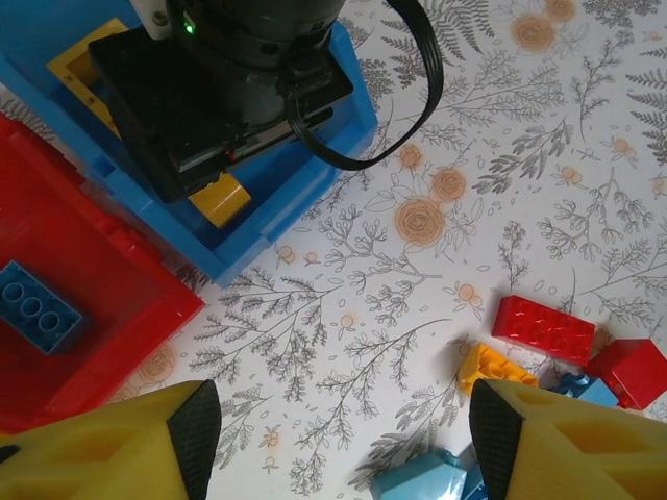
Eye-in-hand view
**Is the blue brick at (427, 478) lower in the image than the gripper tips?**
Yes.

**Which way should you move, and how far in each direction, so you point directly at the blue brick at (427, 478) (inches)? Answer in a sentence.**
The offset is 2.1 inches to the right and 6.4 inches down.

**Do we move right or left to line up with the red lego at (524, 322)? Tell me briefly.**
right

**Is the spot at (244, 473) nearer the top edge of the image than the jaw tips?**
No.

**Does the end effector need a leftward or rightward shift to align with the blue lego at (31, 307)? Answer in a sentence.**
I'd say left.

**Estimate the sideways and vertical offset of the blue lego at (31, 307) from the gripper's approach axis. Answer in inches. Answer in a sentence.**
To line the gripper up with the blue lego at (31, 307) in its own frame, it should move 8.1 inches to the left and 3.1 inches down.

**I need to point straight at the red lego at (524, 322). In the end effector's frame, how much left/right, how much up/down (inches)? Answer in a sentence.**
Aligning the claw with the red lego at (524, 322) in the tool frame takes 5.2 inches to the right and 3.9 inches down.

